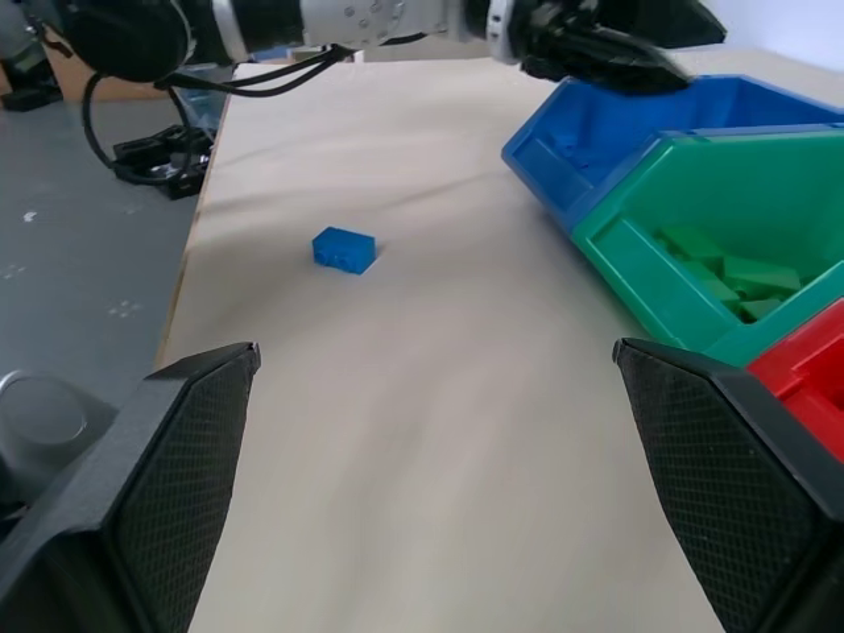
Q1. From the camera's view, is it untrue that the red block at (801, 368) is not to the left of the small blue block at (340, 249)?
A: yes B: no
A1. B

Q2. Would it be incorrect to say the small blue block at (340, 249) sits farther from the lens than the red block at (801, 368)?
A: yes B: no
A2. B

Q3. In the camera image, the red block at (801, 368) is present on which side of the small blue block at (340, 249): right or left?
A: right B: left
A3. A

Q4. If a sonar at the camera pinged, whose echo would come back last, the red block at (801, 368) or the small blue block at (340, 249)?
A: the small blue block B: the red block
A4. A

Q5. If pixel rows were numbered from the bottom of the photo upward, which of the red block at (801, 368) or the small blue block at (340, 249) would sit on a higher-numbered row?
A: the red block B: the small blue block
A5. B

